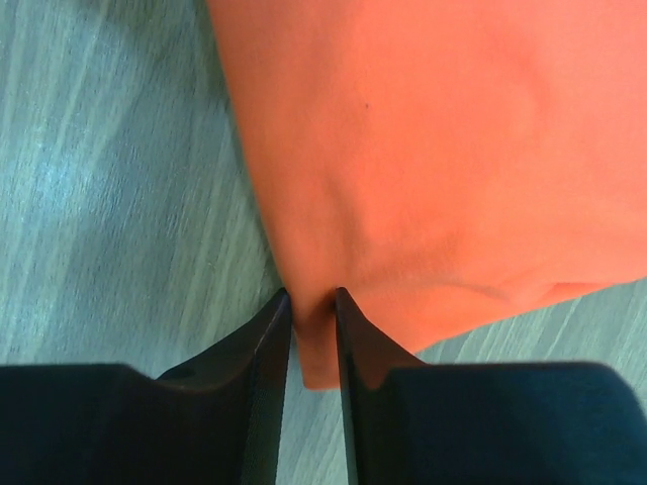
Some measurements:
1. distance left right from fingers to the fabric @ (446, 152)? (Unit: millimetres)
About 49 millimetres to the right.
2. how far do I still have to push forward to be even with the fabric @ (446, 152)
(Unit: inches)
The fabric @ (446, 152): 1.4 inches.
